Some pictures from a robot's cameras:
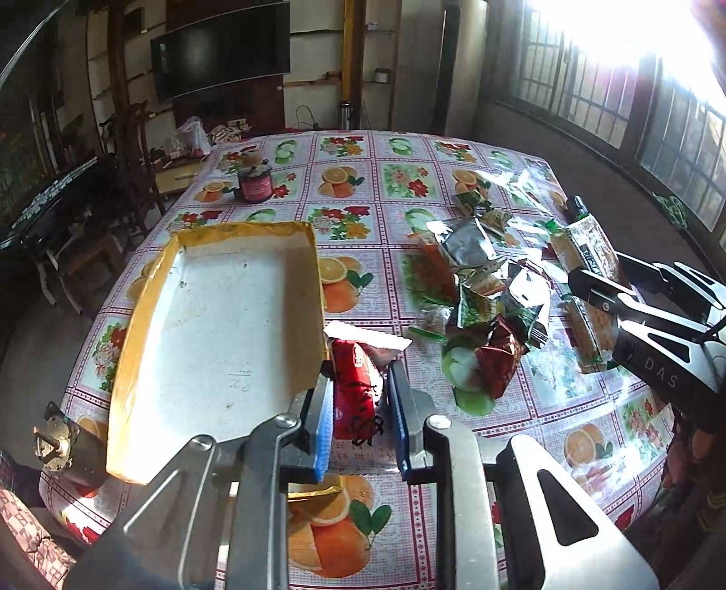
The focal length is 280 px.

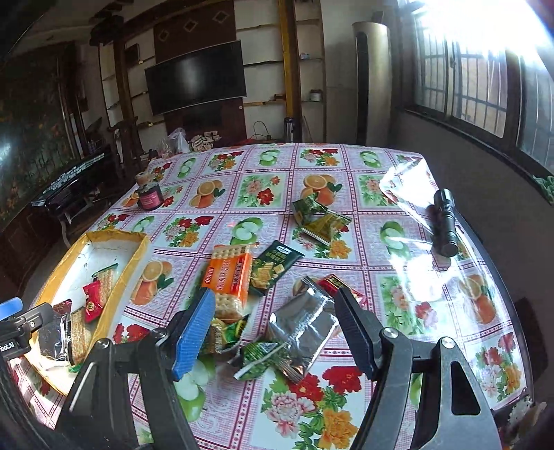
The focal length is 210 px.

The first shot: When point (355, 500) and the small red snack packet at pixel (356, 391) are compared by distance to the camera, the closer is the small red snack packet at pixel (356, 391).
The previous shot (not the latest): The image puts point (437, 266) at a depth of 32.2 centimetres.
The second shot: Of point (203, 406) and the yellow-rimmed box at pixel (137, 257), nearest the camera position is point (203, 406).
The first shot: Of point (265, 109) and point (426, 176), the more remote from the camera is point (265, 109).
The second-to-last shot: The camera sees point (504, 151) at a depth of 55.2 centimetres.
